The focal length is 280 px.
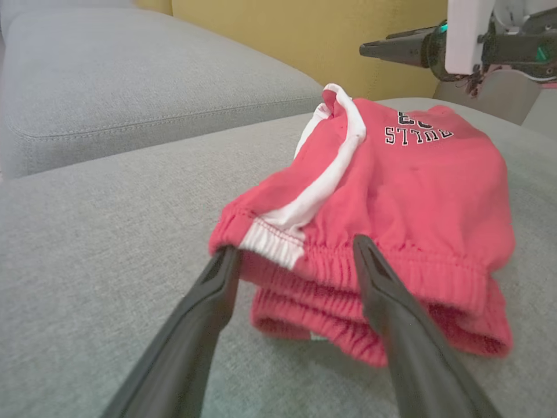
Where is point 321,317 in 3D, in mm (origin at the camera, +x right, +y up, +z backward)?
(16, -42, -106)

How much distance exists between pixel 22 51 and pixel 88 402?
746mm

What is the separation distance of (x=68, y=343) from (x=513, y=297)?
0.717 ft

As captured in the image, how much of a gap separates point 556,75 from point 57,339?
31.9 centimetres

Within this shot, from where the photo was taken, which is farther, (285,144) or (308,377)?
(285,144)

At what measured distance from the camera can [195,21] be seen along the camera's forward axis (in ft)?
3.610

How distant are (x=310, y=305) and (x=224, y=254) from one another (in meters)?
0.038

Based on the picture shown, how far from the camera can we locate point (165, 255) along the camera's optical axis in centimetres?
15.3

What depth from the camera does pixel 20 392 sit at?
0.324 feet

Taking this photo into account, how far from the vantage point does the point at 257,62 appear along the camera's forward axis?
1.960ft

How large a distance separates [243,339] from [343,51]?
66.1 cm

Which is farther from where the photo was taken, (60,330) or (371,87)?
(371,87)

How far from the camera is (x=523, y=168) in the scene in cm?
28.4

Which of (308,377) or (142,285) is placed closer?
(308,377)

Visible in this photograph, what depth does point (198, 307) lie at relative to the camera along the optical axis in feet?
0.239

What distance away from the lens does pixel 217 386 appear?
10.5cm

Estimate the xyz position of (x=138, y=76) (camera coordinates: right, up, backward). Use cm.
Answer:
(-21.7, 20.6, -45.5)

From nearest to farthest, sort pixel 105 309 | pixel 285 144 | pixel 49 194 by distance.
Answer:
1. pixel 105 309
2. pixel 49 194
3. pixel 285 144

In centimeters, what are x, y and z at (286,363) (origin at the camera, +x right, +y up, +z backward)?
(0.3, -6.4, -11.3)

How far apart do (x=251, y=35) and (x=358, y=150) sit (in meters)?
0.838

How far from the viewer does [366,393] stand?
4.19 inches

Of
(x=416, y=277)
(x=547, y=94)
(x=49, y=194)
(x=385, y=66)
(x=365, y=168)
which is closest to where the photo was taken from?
(x=416, y=277)

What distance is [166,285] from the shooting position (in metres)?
0.138
